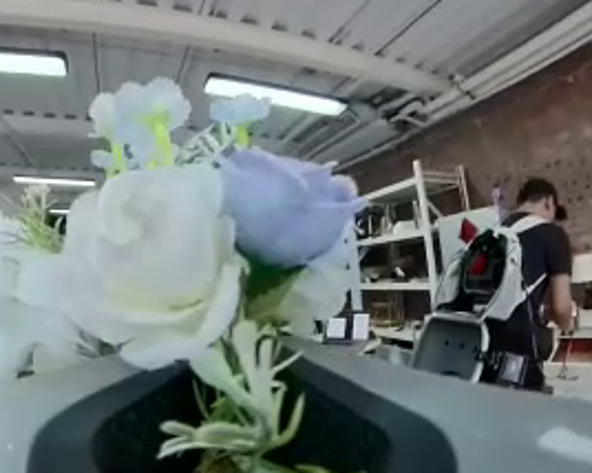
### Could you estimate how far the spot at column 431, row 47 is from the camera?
8.4ft

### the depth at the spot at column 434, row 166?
11.0ft

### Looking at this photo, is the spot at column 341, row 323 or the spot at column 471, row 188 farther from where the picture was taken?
the spot at column 471, row 188

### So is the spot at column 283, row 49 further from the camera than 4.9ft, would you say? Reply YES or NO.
YES

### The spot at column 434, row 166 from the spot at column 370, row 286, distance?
4.5ft

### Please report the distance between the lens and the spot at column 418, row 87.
9.4ft

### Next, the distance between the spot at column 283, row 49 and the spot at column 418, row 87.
4.6ft

